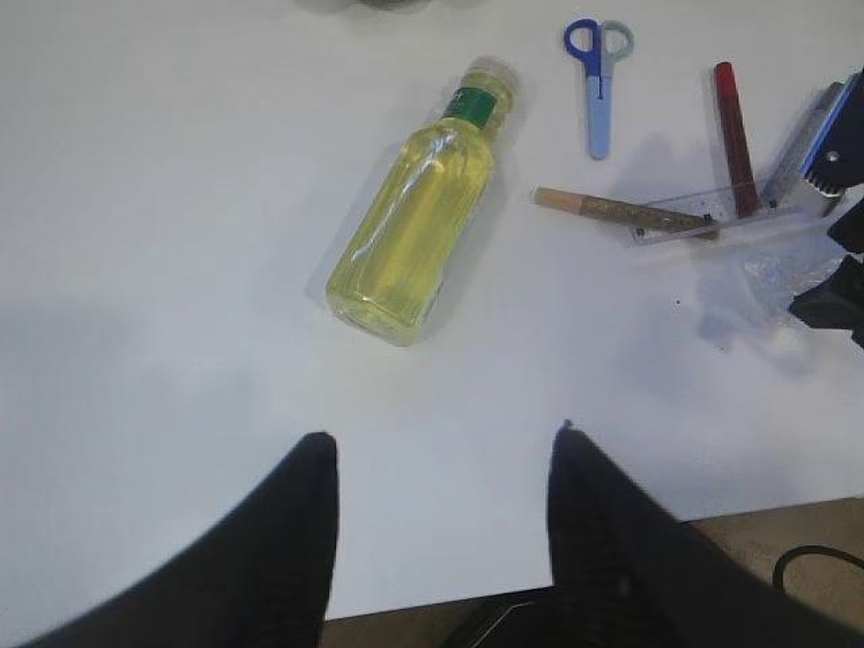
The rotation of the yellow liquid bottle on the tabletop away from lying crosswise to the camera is 66°.
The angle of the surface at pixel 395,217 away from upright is 85°.
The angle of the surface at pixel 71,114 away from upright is 90°.
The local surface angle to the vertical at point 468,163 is 73°.
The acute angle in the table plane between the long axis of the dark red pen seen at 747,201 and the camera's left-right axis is 89°.
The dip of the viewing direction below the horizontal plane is 72°.
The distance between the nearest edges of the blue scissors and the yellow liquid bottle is 4.7 cm.
